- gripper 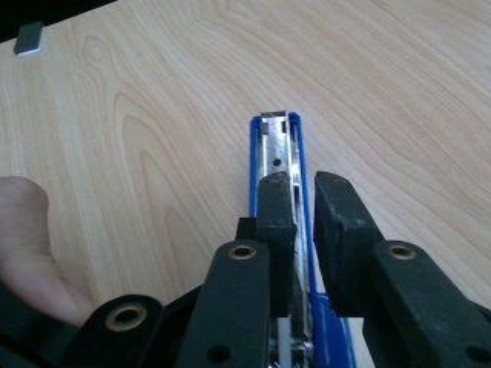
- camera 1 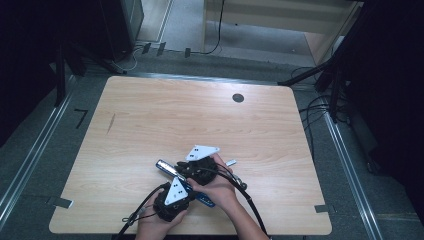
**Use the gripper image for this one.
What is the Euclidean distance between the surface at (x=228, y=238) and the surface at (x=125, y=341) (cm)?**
12.0

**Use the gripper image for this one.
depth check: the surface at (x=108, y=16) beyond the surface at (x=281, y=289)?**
yes

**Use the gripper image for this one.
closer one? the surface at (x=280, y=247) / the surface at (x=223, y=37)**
surface at (x=280, y=247)

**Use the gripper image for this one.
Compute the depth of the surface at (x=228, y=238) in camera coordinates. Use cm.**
17.3

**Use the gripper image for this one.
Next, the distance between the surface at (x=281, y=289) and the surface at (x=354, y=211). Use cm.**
2.5

